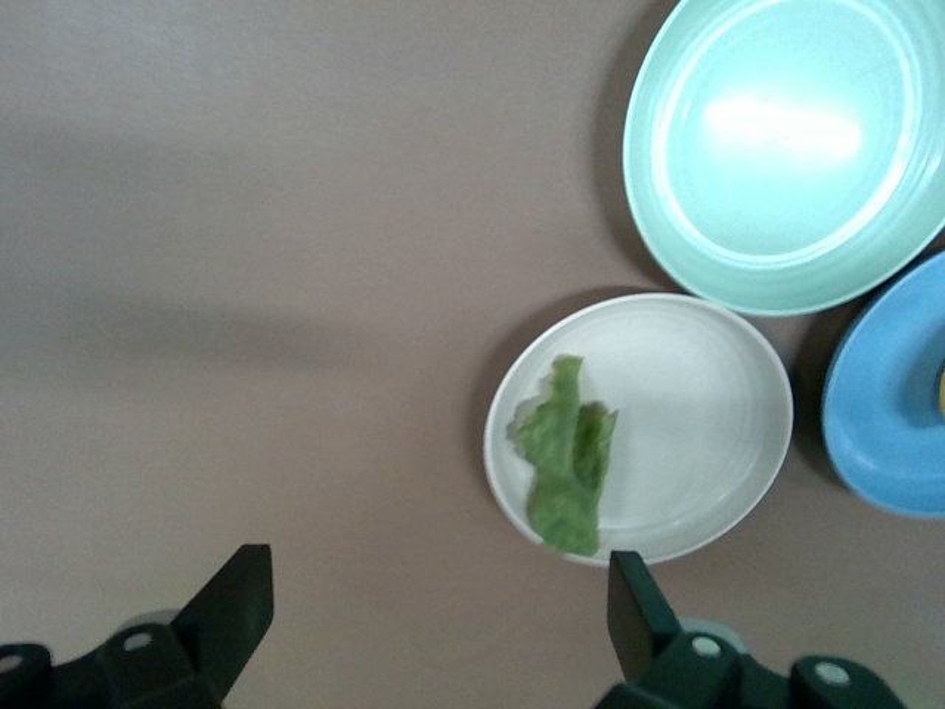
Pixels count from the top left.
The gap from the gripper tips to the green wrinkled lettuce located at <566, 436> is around 20.0 centimeters.
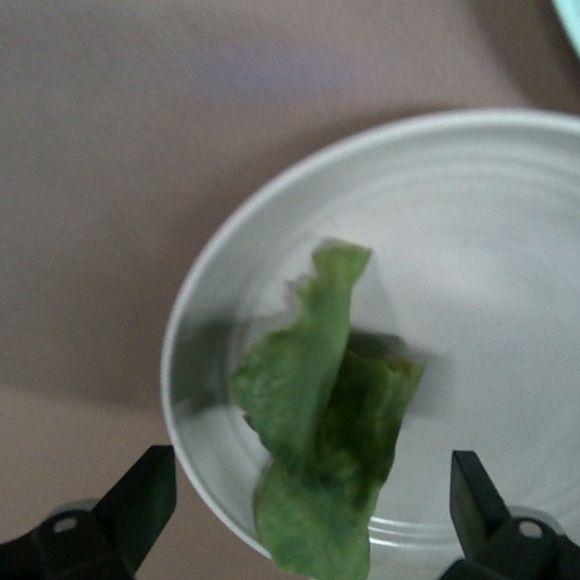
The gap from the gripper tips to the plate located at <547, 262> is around 10.6 centimeters.
